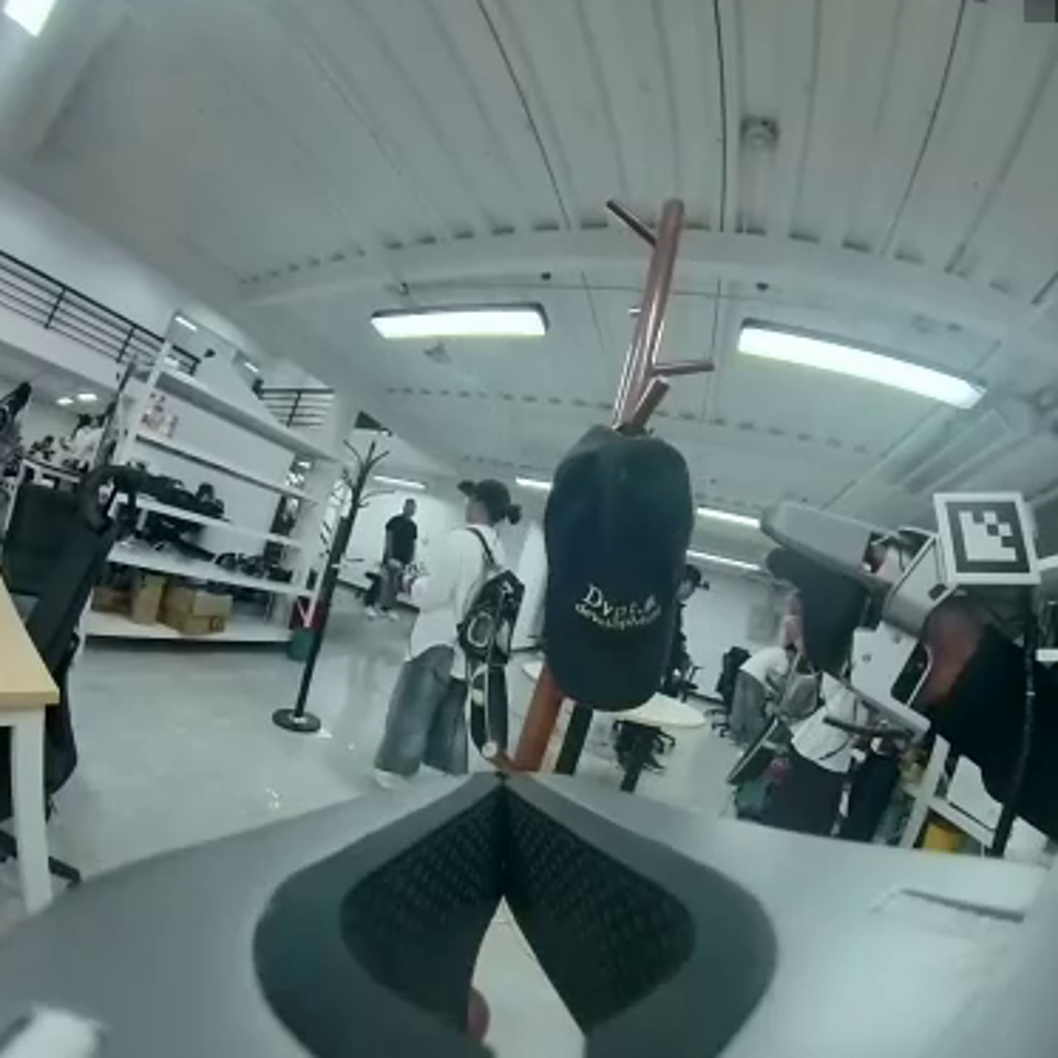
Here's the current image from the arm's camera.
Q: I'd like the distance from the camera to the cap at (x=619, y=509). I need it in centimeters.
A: around 34.1 centimeters
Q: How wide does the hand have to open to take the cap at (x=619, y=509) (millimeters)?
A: around 116 millimeters
